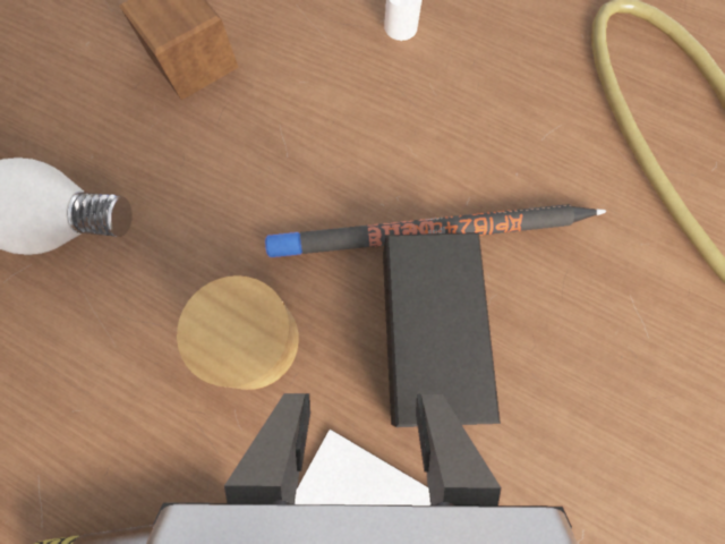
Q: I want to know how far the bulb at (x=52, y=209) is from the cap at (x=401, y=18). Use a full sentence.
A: Measured point to point, the bulb at (x=52, y=209) and the cap at (x=401, y=18) are 174 mm apart.
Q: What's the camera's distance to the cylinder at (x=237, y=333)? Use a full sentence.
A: The cylinder at (x=237, y=333) lies at roughly 162 mm from the camera.
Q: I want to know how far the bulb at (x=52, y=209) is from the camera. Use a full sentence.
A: Measured from the camera, the bulb at (x=52, y=209) is 174 mm away.
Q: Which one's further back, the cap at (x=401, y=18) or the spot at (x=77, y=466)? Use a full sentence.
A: From the camera's viewpoint, the farther of the cap at (x=401, y=18) and the spot at (x=77, y=466) is the cap at (x=401, y=18).
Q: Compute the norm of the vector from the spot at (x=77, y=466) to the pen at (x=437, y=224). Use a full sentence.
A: The actual distance between the spot at (x=77, y=466) and the pen at (x=437, y=224) is close to 171 mm.
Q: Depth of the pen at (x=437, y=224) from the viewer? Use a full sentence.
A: The distance from the camera to the pen at (x=437, y=224) is 195 mm.
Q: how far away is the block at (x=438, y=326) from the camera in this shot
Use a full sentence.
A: Relative to the camera, the block at (x=438, y=326) sits at a depth of 166 mm.
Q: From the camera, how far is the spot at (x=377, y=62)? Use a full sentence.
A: The spot at (x=377, y=62) lies at roughly 229 mm from the camera.
